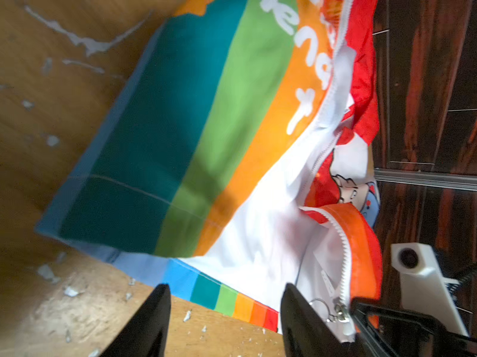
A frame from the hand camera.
Q: aligned with the rainbow fabric seen at x=213, y=109 within 5cm? Reply YES or NO.
A: NO.
Q: Along the tool's pointing axis, how far past the tip is the rainbow fabric seen at x=213, y=109 (centimetres)?
A: 4.7
